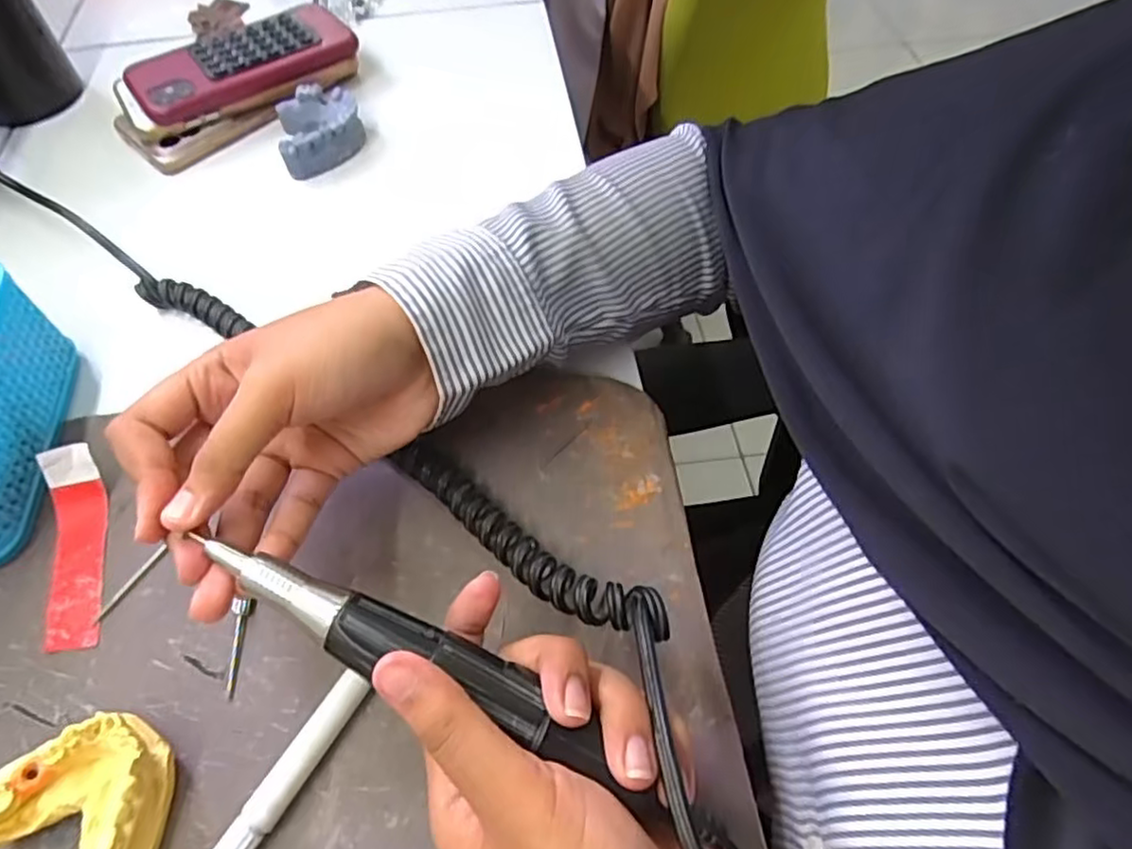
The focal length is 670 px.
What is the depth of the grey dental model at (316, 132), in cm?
44.1
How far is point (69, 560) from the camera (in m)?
0.272
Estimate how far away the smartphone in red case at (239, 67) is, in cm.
46.4
